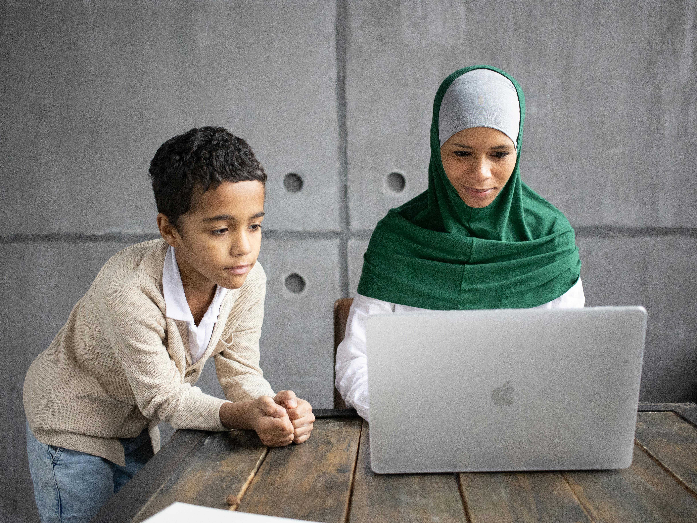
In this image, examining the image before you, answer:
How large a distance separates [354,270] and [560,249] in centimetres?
106

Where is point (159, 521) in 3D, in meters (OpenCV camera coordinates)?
(-0.23, 0.32, 0.71)

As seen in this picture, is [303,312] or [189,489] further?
[303,312]

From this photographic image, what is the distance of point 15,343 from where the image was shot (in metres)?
2.41

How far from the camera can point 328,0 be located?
7.58 feet

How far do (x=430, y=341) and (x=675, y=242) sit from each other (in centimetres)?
199

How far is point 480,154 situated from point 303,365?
1390 mm

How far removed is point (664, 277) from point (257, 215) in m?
1.94

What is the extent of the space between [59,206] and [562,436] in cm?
219

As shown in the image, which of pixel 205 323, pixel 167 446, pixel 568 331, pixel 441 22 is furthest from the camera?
pixel 441 22

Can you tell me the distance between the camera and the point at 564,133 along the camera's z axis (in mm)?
2335

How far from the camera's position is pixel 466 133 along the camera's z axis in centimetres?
134

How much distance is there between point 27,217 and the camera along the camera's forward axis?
2.37 meters

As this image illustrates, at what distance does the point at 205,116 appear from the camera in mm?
2348

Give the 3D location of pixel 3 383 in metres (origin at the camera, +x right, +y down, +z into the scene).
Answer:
(-1.44, 0.51, 2.43)

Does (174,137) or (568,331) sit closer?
(568,331)

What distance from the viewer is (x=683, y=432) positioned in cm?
103

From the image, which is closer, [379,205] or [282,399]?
[282,399]

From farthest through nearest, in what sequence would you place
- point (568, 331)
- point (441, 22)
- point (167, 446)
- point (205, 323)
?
point (441, 22), point (205, 323), point (167, 446), point (568, 331)

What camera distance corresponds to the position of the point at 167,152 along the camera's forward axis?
1148 millimetres

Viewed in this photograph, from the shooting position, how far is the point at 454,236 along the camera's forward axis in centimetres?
145

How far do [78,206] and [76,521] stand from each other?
1452 millimetres

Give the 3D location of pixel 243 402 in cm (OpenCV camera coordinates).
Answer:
(-19, 25, 104)
